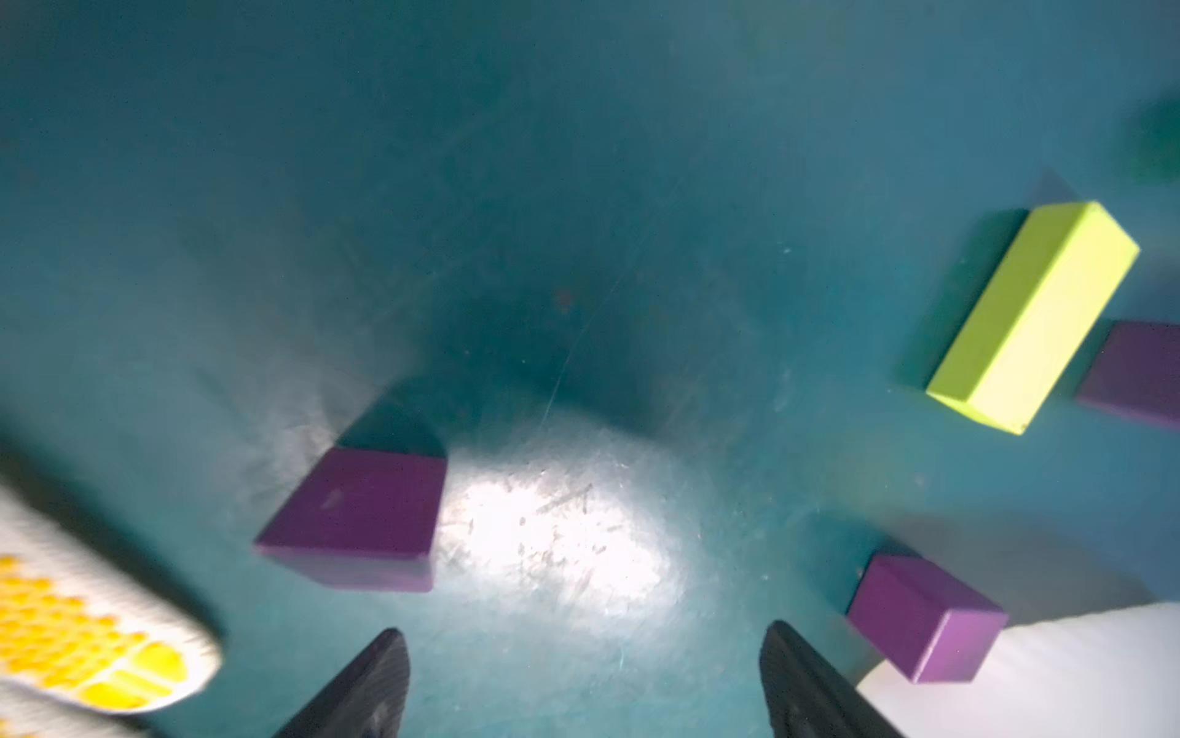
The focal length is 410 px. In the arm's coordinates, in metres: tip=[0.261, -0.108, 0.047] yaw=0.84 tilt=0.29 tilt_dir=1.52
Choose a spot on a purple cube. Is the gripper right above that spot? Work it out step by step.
Purple cube: at (350, 531)
Going straight down, the gripper lands at: (557, 538)
Error right in the image ≈ -0.047 m
Error up in the image ≈ 0.027 m
Image right, in the arm's axes = (cos(yaw), sin(yaw)) = (cos(0.84), sin(0.84)) = (0.667, 0.745)
Image up, in the arm's axes = (-sin(yaw), cos(yaw)) = (-0.745, 0.667)
Move = error right · image right + error up · image up = -0.047 · (0.667, 0.745) + 0.027 · (-0.745, 0.667) = (-0.051, -0.017) m
Goal = tip + move = (0.261, -0.108) + (-0.051, -0.017) = (0.210, -0.125) m
Length of the move = √((-0.051)² + (-0.017)²) = 0.054 m
Lined up (within 0.02 m)? 0.054 ≥ 0.02, so no
